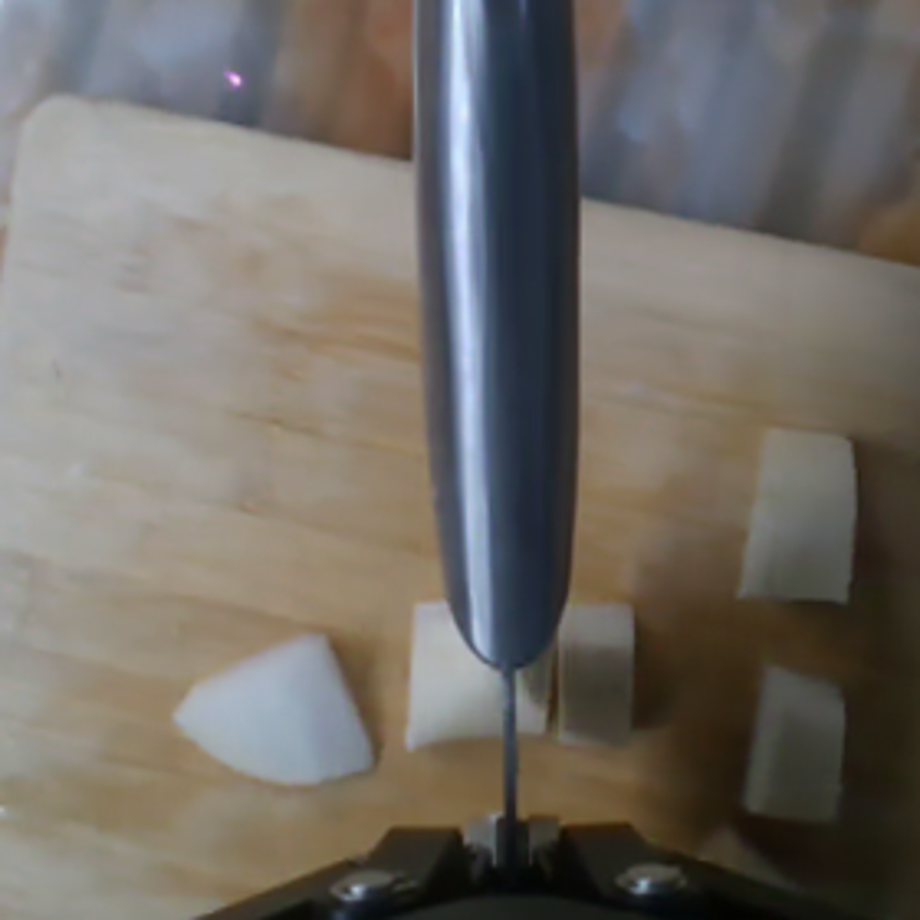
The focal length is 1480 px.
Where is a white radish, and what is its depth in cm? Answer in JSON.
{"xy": [796, 750], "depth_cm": 28.6}
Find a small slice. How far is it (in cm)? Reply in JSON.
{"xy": [271, 714], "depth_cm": 31.3}
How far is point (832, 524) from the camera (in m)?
0.27
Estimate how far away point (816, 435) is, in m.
0.29
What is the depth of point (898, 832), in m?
0.30
